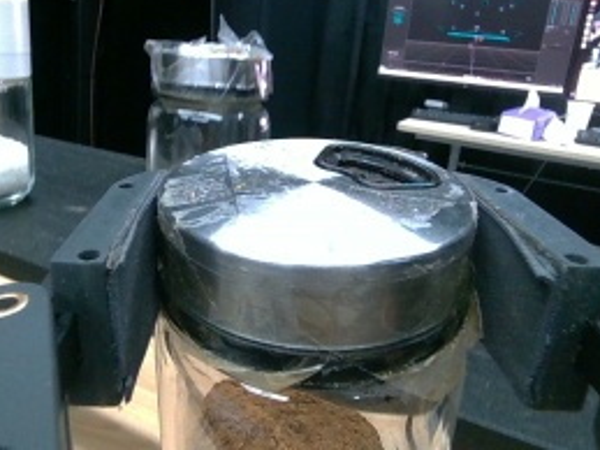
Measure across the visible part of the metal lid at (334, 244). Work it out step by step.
True span ~ 4.6 cm
Edge pixels: (163, 244), (469, 244)
Span in the image = 469 - 163 = 306 px
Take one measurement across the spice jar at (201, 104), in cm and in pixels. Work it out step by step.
True span ~ 5.0 cm
Edge pixels: (154, 104), (262, 104)
Span in the image = 262 - 154 = 108 px
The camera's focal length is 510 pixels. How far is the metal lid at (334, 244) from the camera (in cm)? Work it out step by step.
Depth = focal length * true span / span in the image = 510 * 4.6 / 306 = 7.7 cm
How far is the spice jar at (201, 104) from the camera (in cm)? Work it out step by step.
Depth = focal length * true span / span in the image = 510 * 5.0 / 108 = 23.6 cm
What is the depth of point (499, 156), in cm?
175.0
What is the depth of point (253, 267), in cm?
6.7
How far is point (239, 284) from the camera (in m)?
0.068
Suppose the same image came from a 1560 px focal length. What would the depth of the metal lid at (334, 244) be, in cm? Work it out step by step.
Depth = focal length * true span / span in the image = 1560 * 4.6 / 306 = 23.5 cm
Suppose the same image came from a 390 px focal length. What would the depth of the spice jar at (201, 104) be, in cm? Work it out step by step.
Depth = focal length * true span / span in the image = 390 * 5.0 / 108 = 18.1 cm
